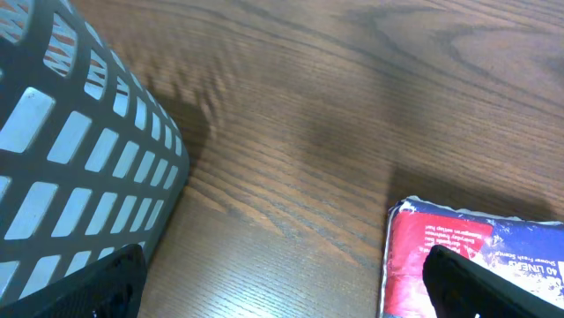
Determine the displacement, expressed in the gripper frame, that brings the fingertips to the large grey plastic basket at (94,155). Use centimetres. I'd say 9.9 centimetres to the left, 0.8 centimetres up and 6.5 centimetres forward.
